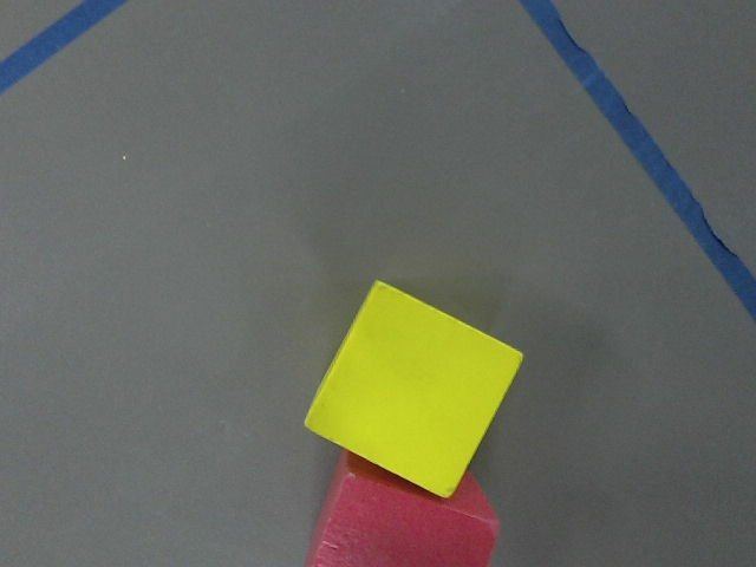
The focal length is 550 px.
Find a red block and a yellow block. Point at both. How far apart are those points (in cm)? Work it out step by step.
Red block: at (379, 520), depth: about 15.6 cm
Yellow block: at (414, 389), depth: about 16.1 cm
Offset across the image: about 3.8 cm
Depth offset = 16.1 - 15.6 = 0.5 cm
Distance = sqrt(offset across the image^2 + depth offset^2) = sqrt(3.8^2 + 0.5^2) = 3.8 cm
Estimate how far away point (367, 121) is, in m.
0.21
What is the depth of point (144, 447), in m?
0.21
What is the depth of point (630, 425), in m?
0.22
